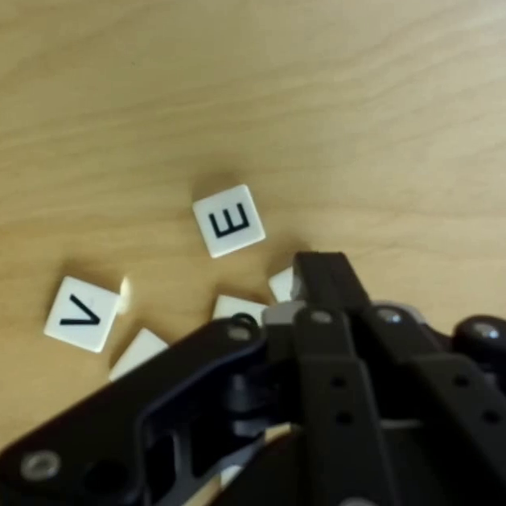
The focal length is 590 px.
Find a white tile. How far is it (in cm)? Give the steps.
Pixel: (226, 211)
Endpoints: (218, 193), (239, 248)
Size in the image = sqrt((239 - 218)^2 + (248 - 193)^2) = 59 px
Real size ≈ 1.9 cm
Distance = focal length * real size / size in the image = 590 * 1.9 / 59 = 19.0 cm
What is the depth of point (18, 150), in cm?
18.3
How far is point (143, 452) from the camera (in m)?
0.092
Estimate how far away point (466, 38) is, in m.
0.199
